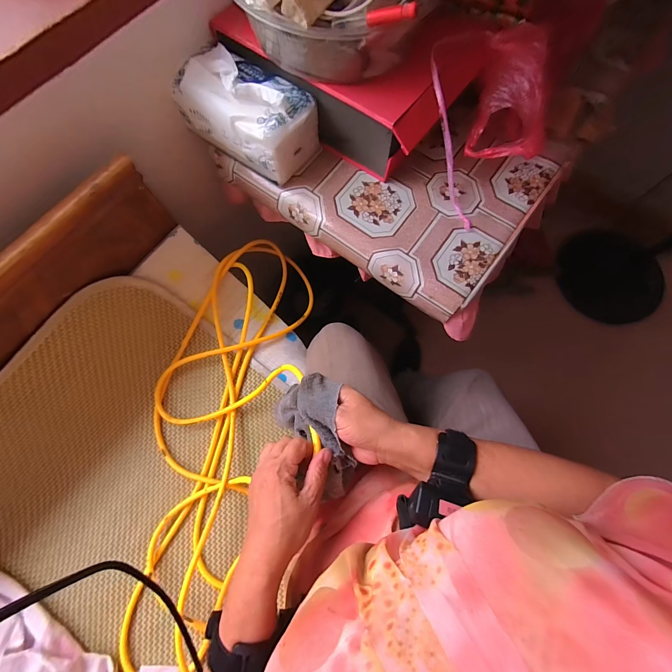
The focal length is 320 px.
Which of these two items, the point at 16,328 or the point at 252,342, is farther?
the point at 252,342

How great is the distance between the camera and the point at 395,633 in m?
0.190

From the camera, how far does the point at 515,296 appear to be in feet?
3.931

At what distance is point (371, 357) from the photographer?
0.492m

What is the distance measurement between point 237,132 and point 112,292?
269 mm

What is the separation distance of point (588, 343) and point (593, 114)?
95.3 cm

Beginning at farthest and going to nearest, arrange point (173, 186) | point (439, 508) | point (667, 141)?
1. point (667, 141)
2. point (173, 186)
3. point (439, 508)

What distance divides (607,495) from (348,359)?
1.009 feet

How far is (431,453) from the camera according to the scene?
1.027 ft

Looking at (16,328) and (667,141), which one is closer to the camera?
(16,328)

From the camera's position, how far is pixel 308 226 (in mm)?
434

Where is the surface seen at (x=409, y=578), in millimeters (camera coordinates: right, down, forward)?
(49, 163, 213)

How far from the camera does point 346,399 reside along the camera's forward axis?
34.7 cm

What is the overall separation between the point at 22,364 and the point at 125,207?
23.4cm

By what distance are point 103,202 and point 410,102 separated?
0.366m

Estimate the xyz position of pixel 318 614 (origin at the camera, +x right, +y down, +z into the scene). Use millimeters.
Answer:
(-12, 193, 219)

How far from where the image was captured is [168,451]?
48.6 cm

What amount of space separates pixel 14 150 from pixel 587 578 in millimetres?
614

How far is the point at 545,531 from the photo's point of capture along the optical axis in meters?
0.204

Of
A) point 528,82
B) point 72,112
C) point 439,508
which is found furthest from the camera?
point 72,112

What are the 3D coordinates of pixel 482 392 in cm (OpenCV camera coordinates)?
(27.0, 10.4, 58.0)

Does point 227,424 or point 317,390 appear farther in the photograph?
point 227,424

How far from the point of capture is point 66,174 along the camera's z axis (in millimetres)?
408
